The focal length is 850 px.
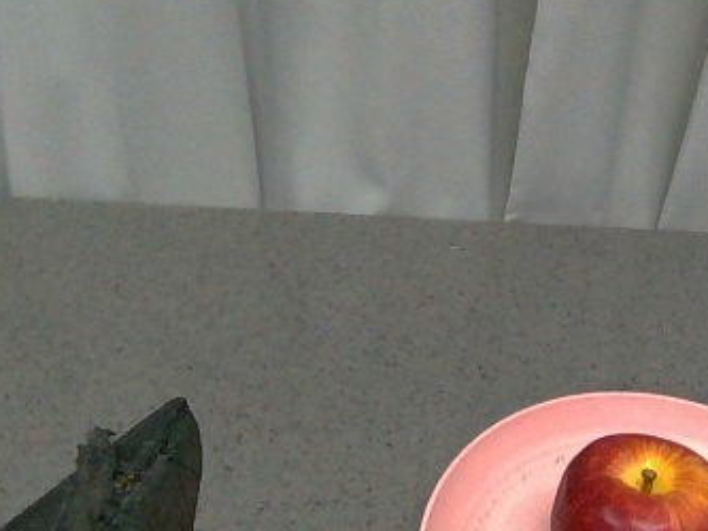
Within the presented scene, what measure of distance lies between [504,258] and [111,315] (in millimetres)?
288

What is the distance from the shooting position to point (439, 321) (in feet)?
1.920

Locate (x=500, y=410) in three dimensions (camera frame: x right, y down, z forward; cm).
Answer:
(8.9, 8.8, 50.8)

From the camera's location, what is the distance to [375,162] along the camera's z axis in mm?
692

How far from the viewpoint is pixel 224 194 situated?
0.723 metres

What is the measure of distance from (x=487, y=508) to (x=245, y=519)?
125mm

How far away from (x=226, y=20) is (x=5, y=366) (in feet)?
0.931

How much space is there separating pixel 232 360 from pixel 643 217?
0.360m

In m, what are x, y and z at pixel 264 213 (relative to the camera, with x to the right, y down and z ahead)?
(-0.072, -0.043, 0.717)

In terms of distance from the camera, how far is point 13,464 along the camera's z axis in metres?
0.491

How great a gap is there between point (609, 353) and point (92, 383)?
32.9 cm

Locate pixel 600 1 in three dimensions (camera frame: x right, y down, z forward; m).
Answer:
(0.172, -0.185, 0.577)

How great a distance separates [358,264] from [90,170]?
244 millimetres

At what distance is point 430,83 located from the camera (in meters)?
0.638

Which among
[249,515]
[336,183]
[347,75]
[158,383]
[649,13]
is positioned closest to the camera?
[249,515]

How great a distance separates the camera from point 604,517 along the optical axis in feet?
1.132

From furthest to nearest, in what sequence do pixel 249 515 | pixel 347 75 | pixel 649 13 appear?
pixel 347 75 > pixel 649 13 > pixel 249 515

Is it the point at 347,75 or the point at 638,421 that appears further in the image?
the point at 347,75

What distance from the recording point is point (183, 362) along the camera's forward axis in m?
0.559

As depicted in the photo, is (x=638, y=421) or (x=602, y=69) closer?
(x=638, y=421)

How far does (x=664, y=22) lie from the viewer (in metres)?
0.600

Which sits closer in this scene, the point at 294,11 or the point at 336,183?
the point at 294,11

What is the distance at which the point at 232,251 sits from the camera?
0.669 metres
